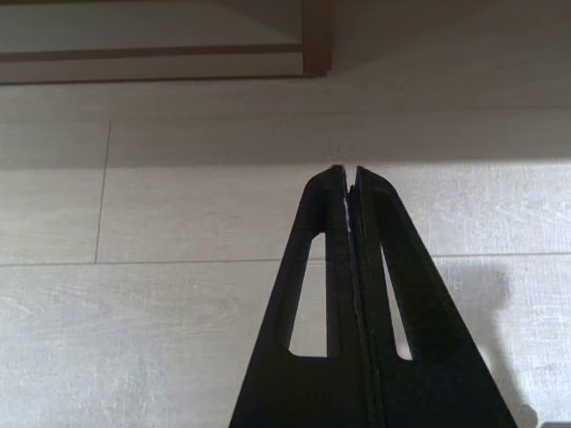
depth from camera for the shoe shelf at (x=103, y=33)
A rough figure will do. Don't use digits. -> Seventy-two centimetres.
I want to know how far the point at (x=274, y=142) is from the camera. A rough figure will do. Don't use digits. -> Seventy-four centimetres.
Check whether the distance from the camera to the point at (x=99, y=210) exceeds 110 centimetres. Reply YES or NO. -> NO.
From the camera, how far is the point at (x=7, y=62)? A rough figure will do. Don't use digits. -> Seventy-three centimetres.
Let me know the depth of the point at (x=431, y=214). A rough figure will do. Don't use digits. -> Seventy centimetres.
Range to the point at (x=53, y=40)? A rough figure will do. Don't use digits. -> Seventy-two centimetres.
